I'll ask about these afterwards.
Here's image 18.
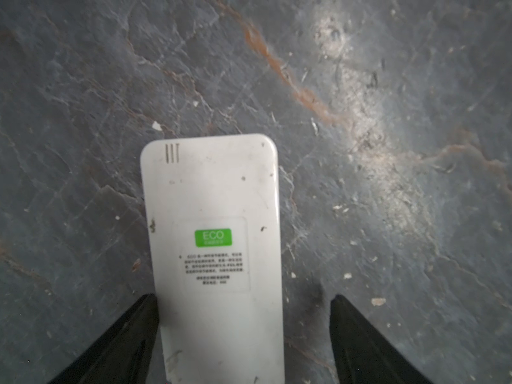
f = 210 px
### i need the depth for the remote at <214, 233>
It's roughly 88 mm from the lens.

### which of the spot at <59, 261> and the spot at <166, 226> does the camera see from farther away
The spot at <59, 261>, I'd say.

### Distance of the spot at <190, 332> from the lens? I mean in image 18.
About 97 mm.

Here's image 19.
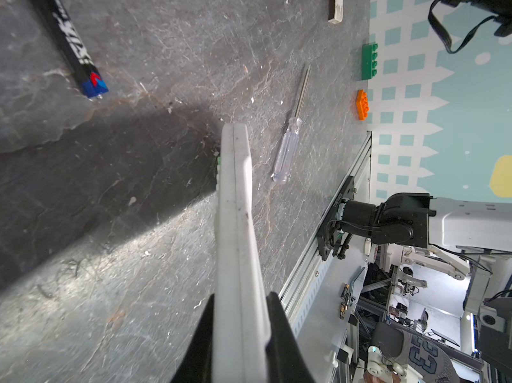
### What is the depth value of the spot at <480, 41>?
Approximately 448 mm.

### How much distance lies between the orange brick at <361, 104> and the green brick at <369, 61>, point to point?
Close to 83 mm.

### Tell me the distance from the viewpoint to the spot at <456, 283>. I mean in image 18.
107 mm from the camera.

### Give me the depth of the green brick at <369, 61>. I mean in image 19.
The camera is 469 mm from the green brick at <369, 61>.

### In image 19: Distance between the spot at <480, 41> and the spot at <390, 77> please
152 mm or so.

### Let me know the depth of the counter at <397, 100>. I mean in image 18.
About 94 mm from the camera.

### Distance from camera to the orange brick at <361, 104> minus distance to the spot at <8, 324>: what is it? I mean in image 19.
Estimated 399 mm.

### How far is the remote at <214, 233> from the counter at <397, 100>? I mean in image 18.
Best guess: 93 mm.

